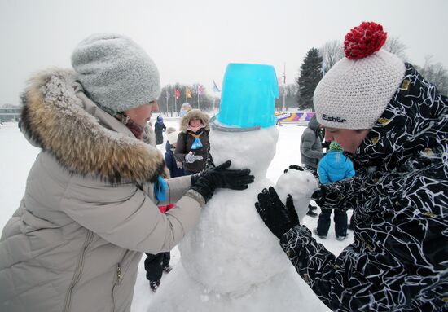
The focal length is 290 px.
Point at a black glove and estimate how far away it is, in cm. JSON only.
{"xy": [221, 180], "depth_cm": 99.9}
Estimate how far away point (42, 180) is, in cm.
80.5
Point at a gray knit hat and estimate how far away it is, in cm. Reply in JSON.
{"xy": [116, 72], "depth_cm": 82.1}
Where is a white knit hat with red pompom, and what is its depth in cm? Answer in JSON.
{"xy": [359, 81], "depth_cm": 74.6}
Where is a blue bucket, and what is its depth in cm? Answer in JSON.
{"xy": [248, 96], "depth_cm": 99.0}
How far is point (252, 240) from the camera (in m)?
0.978
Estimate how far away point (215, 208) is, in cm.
102.2
